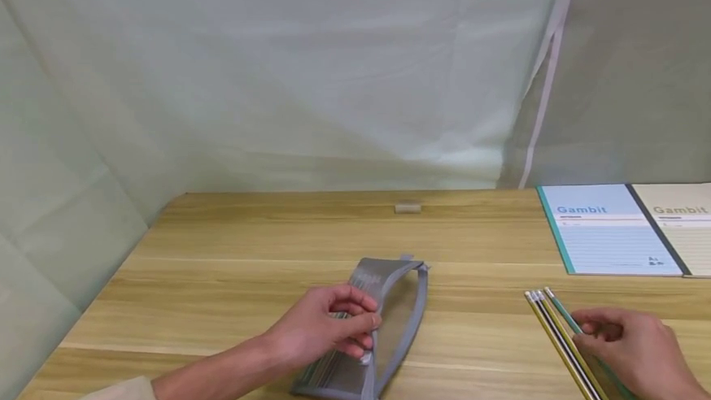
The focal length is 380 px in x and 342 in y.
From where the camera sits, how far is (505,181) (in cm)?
68.5

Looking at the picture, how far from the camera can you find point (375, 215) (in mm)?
678

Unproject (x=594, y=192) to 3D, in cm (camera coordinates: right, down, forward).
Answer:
(41.6, -1.5, 65.5)

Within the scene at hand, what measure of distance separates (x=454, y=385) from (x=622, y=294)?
0.874 ft

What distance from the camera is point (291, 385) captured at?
1.500ft

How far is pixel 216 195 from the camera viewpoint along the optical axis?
0.768m

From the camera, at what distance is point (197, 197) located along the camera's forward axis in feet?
2.521

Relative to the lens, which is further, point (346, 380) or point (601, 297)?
point (601, 297)

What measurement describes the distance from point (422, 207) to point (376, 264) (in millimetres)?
161

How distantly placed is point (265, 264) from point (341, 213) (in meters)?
0.167

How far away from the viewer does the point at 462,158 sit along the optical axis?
2.142 ft

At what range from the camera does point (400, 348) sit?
47.0 cm

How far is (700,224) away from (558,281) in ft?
0.862

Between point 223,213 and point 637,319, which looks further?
point 223,213

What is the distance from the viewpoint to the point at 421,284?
1.730 ft

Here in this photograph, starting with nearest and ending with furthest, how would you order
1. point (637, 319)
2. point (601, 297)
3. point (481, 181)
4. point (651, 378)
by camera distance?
point (651, 378)
point (637, 319)
point (601, 297)
point (481, 181)

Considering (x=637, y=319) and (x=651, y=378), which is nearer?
(x=651, y=378)

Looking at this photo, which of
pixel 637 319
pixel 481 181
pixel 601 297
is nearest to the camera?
pixel 637 319

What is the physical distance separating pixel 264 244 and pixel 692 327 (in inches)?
23.81

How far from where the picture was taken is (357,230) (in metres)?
0.654

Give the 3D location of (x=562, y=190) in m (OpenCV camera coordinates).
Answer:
(0.365, -0.018, 0.666)

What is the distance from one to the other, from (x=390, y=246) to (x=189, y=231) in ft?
1.194

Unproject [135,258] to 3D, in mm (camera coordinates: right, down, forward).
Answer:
(-372, 110, 660)
